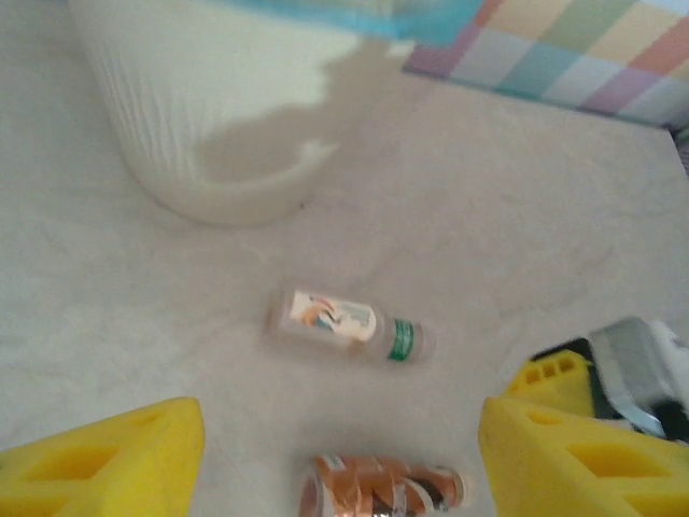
Query: How far is the surface at x=28, y=26 from where the picture was taken?
A: 43.7 centimetres
B: 92.6 centimetres
Result: A
Query: I need the depth offset of the surface at x=545, y=414 relative to the surface at x=633, y=490, please.
A: 8.4 centimetres
B: 16.0 centimetres
C: 2.4 centimetres
D: 4.5 centimetres
Result: C
Query: how far is it the surface at x=579, y=271 to the surface at x=327, y=336
A: 39.7 centimetres
B: 18.5 centimetres
Result: A
